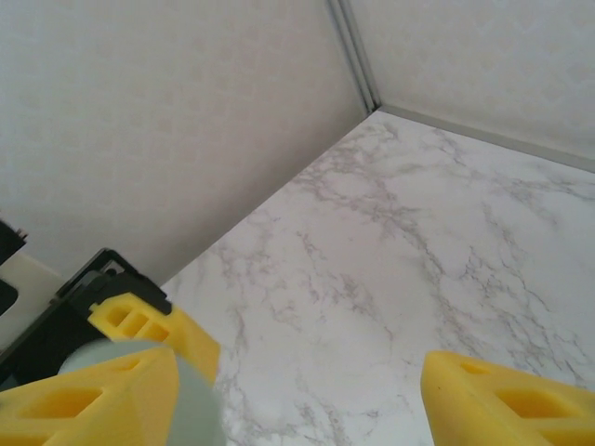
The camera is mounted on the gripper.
Question: What's the camera depth reading for point (x=561, y=280)?
Answer: 41.7 centimeters

Question: Please tell me the depth of point (x=272, y=395) as seen from the camera.
Answer: 47.8 centimeters

Question: camera to point (x=419, y=232) distance pls
Answer: 54.8 centimeters

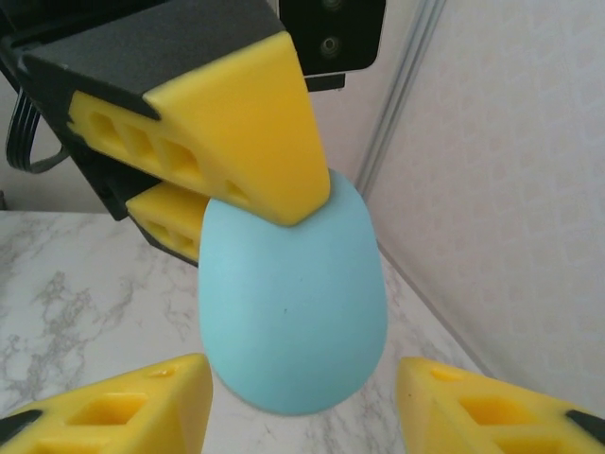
Question: What's the camera depth reading for point (x=184, y=388)?
Answer: 7.4 centimeters

Question: Please tell me the depth of point (x=240, y=285) as seen from the camera.
Answer: 7.7 centimeters

Question: camera to point (x=602, y=261) distance pls
Answer: 46.4 centimeters

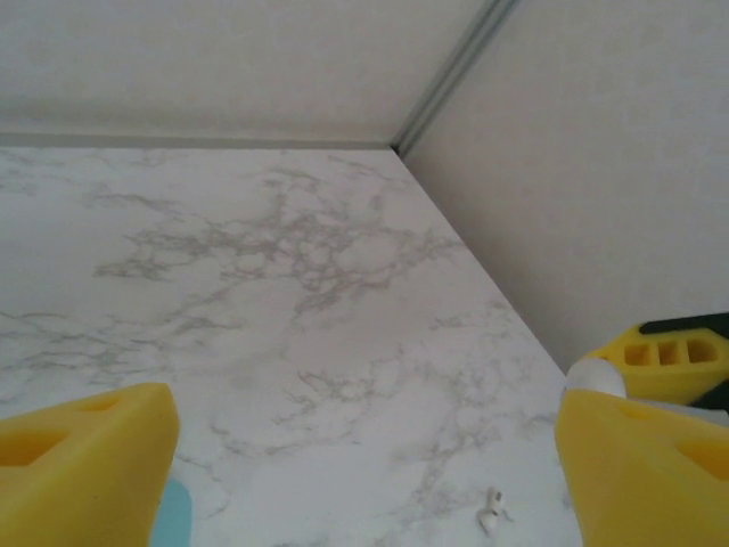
Question: What's the camera depth reading for point (x=172, y=231)?
Answer: 48.0 centimeters

Question: Please tell me the depth of point (x=26, y=154) as seen from the camera.
Answer: 44.9 centimeters

Question: camera to point (x=186, y=448) distance pls
Answer: 35.9 centimeters

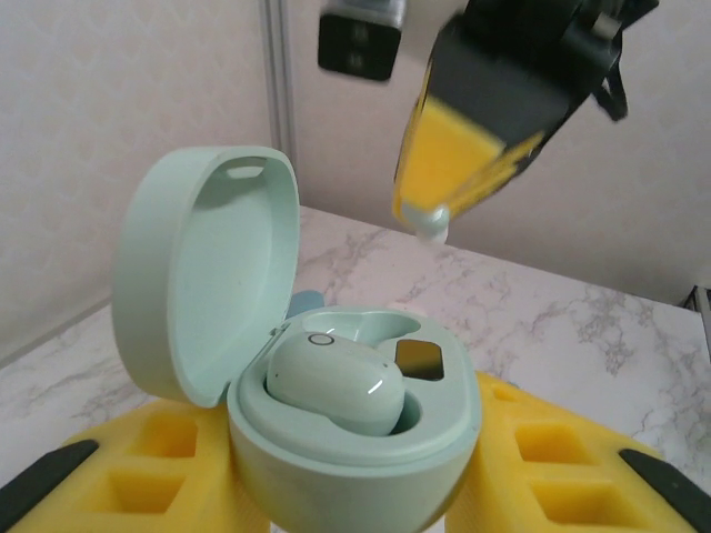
Question: What's the camera depth reading for point (x=674, y=303)?
Answer: 65.9 centimeters

Question: Please tell me the depth of point (x=282, y=290) as seen from the camera.
Answer: 9.9 centimeters

Question: camera to point (x=610, y=284) distance pls
Answer: 69.3 centimeters

